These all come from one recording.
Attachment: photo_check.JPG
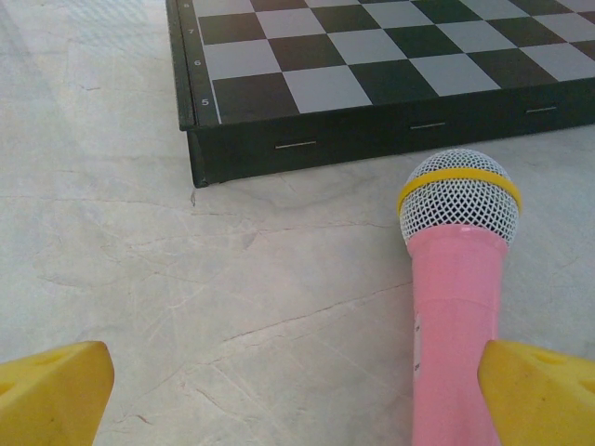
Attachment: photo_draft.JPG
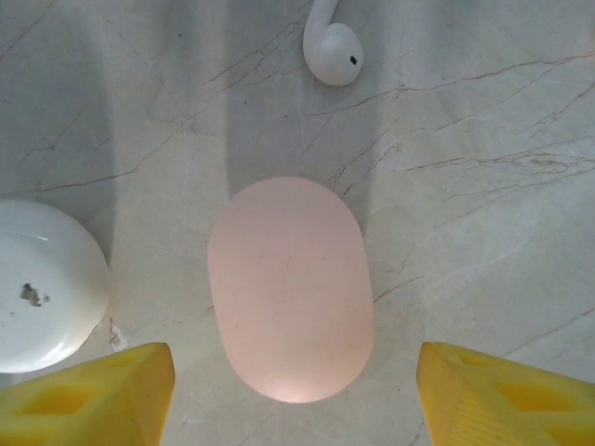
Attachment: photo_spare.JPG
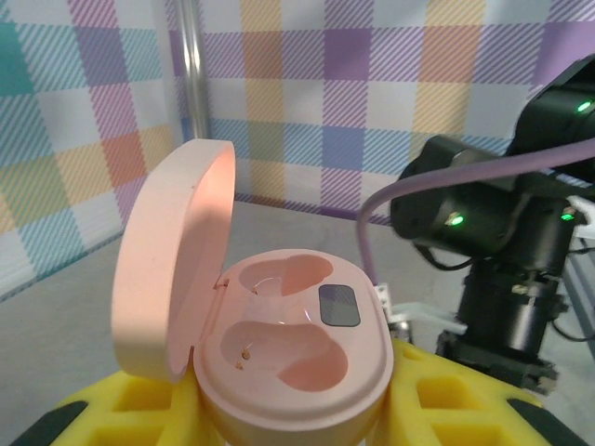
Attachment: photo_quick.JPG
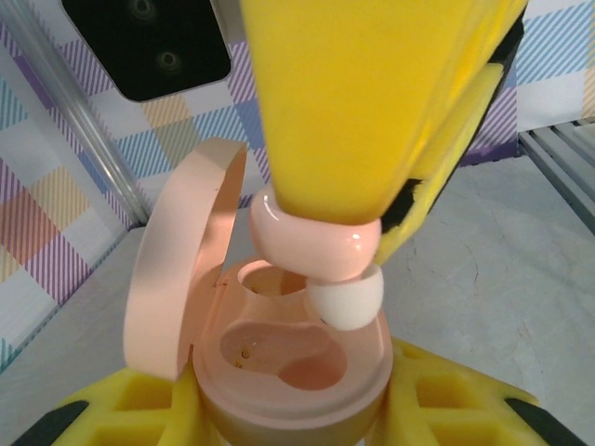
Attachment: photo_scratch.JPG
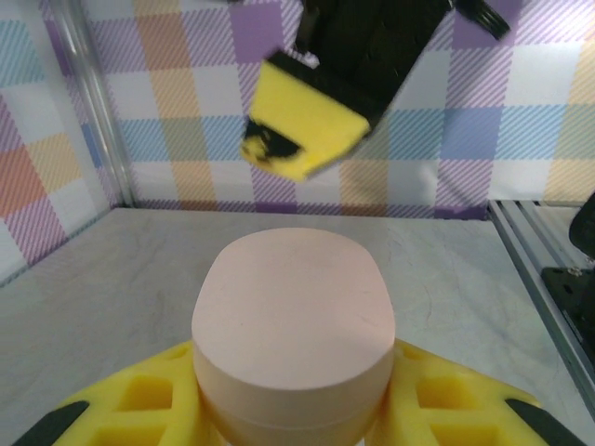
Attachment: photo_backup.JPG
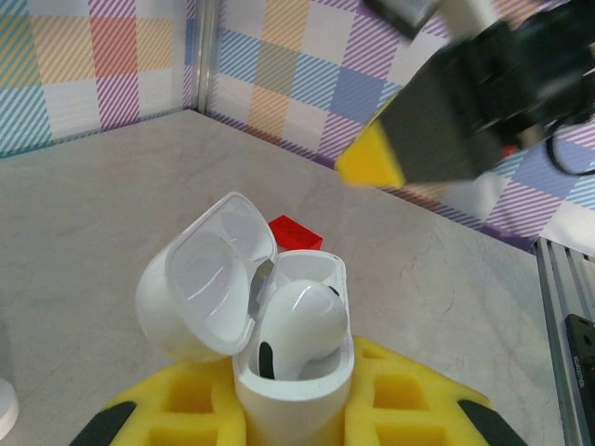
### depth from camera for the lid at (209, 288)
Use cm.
6.8

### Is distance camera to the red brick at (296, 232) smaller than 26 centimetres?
No.

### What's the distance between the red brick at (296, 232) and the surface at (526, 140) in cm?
29.7

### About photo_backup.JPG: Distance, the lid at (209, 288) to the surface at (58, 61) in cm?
60.8

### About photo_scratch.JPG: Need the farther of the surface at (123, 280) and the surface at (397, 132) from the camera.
surface at (397, 132)

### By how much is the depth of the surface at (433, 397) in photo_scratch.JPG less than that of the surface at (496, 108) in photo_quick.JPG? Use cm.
49.6

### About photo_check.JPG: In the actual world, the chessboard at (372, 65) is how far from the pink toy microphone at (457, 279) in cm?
14.4

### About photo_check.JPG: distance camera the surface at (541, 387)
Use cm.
7.0

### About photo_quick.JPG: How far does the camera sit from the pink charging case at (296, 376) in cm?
6.4

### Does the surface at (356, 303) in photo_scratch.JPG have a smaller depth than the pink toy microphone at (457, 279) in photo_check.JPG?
Yes.

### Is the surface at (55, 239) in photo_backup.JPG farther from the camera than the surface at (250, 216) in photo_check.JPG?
Yes.

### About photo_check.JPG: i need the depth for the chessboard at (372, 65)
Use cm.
21.6

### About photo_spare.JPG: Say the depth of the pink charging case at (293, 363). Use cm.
6.9

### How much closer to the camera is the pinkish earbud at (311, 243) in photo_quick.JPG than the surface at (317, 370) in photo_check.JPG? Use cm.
9.6

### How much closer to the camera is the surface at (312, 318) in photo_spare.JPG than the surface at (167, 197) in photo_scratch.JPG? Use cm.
72.7

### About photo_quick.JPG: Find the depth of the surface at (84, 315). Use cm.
52.8

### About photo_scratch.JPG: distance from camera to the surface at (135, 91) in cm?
70.1

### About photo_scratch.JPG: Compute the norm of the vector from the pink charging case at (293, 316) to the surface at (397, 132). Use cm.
61.9

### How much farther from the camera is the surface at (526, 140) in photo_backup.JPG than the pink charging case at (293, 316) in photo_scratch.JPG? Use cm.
11.1

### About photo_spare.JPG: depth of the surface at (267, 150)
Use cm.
82.1

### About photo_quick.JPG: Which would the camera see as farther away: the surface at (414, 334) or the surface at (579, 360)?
surface at (414, 334)

